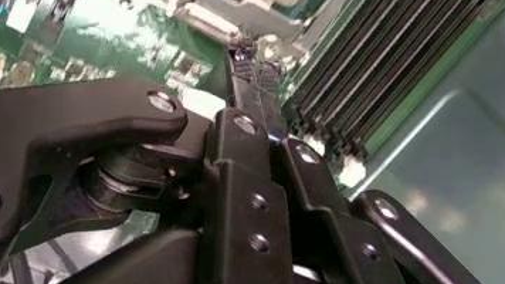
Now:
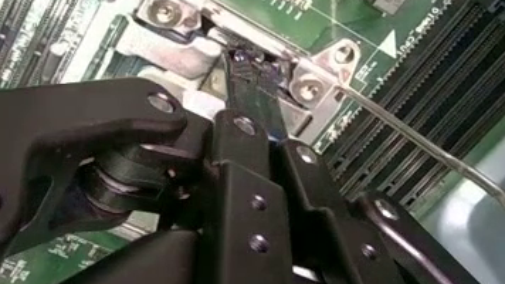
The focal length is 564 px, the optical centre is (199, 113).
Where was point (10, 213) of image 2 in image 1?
on the gripper
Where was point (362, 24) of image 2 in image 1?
out of view
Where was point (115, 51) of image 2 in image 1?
out of view
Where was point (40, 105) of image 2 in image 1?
on the gripper
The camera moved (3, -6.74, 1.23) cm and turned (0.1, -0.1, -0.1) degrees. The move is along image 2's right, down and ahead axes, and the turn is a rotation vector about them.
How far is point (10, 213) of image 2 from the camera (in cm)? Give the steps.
Same point in image 1: it moves with the camera, so can't triangulate
Depth by eye ≈ 7.2 cm
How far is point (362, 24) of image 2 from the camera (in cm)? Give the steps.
Same point in image 1: out of view, so can't triangulate
Depth by eye ≈ 15.5 cm
